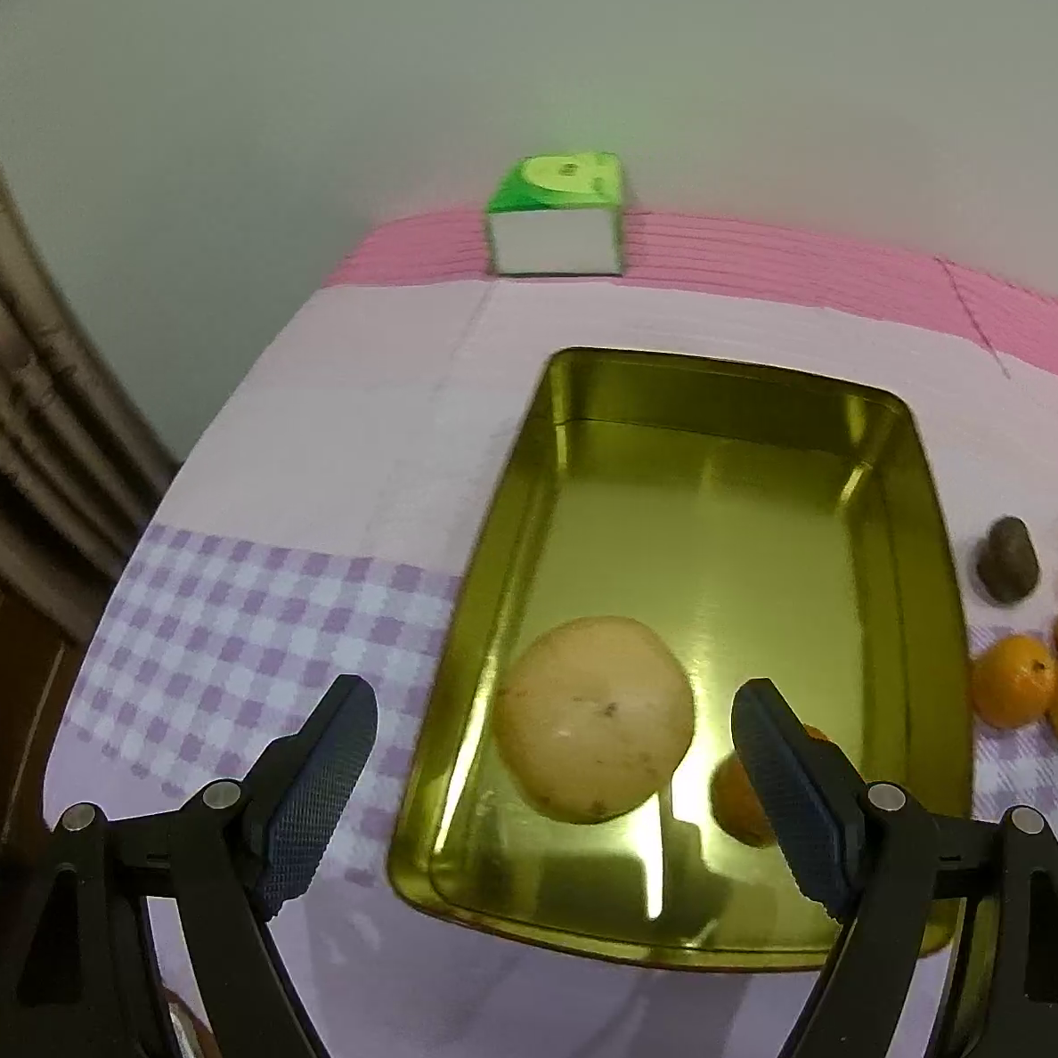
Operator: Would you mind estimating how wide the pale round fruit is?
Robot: That'd be about 64 millimetres.
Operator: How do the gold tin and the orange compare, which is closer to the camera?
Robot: It looks like the orange is nearer.
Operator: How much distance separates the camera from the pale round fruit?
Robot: About 150 millimetres from the camera.
